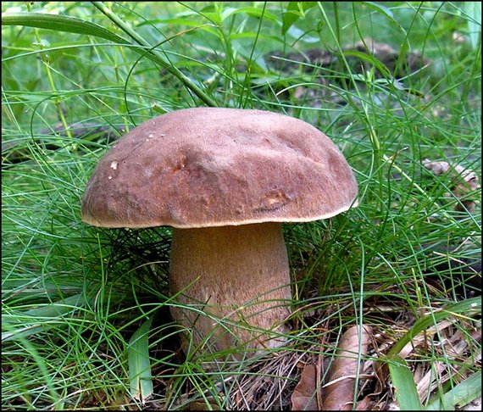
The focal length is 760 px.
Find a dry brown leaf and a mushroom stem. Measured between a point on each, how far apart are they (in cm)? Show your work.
Dry brown leaf: pixel (458, 180), depth ≈ 41.8 cm
Mushroom stem: pixel (232, 285), depth ≈ 34.5 cm
Difference in the image plane ≈ 13.2 cm
Depth difference = 41.8 - 34.5 = 7.3 cm
Straight-line distance = √(difference in the image plane² + depth difference²) = √(13.2² + 7.3²) = 15.1 cm
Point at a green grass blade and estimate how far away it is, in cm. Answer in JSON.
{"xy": [435, 319], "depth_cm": 30.1}
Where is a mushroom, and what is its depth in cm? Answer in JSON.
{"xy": [222, 209], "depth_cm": 30.0}
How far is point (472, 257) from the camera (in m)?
0.374
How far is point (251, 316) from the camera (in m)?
0.345
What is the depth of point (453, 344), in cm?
33.9
